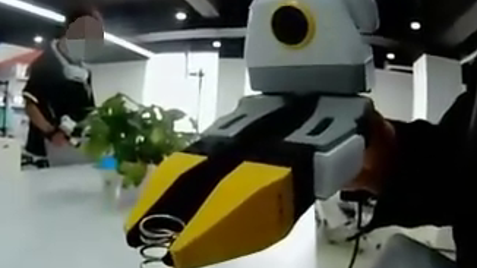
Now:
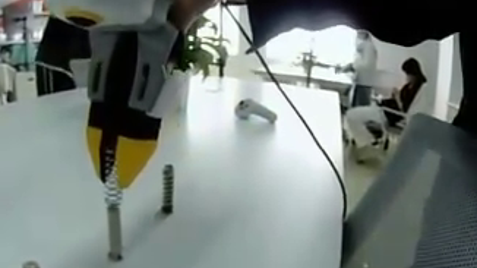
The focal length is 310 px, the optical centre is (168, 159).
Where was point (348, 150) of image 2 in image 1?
[320, 230]
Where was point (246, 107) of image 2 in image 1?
hidden
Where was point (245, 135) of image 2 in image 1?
hidden
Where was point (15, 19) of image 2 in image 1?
out of view
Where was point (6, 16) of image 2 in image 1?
out of view
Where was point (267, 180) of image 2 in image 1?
out of view
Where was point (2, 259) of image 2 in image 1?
out of view
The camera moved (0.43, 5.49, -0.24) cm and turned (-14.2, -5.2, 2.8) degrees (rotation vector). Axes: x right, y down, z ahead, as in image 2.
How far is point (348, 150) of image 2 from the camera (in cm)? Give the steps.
In image 1: (320, 230)
Lens distortion: too large to triangulate
Depth by eye: about 314.9 cm
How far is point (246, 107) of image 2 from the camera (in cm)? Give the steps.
In image 1: hidden, so can't triangulate
Depth by eye: about 88.5 cm
